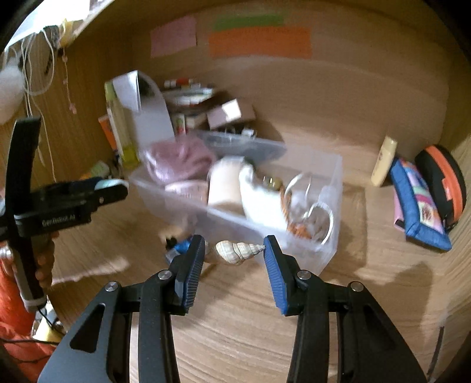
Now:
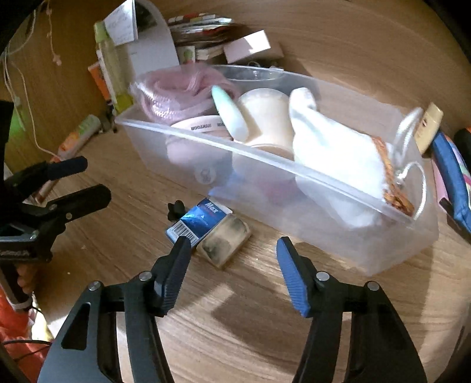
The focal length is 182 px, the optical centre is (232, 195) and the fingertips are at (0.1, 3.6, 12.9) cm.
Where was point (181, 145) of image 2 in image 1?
[175, 202]
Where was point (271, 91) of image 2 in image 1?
[234, 161]
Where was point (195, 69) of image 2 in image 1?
[185, 139]
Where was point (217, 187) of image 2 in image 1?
[199, 228]
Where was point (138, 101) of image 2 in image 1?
[144, 165]
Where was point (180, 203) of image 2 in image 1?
[174, 239]
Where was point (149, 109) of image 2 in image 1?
[153, 173]
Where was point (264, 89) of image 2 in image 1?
[230, 158]
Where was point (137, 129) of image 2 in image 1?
[145, 188]
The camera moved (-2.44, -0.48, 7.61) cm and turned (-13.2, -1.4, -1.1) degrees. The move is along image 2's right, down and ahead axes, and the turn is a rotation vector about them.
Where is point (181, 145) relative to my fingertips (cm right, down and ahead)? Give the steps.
Match in image 1: (175, 202)
Lens distortion: too large to triangulate
Depth ~ 11.5 cm
Right of the camera ~ -3.4 cm
Down from the camera ~ -3.4 cm
Offset = (right, down, depth) - fingertips = (-3.4, -3.4, 11.5) - (0.1, 3.6, 12.9) = (-3.5, -7.0, -1.4) cm
Between the fingers? no
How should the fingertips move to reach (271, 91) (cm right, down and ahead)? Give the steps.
Match in image 1: (234, 161)
Lens distortion: too large to triangulate
Depth ~ 13.7 cm
Right of the camera ~ 3.4 cm
Down from the camera ~ -9.0 cm
Offset = (right, down, depth) - fingertips = (3.4, -9.0, 13.7) - (0.1, 3.6, 12.9) = (3.3, -12.6, 0.8) cm
Between the fingers? no
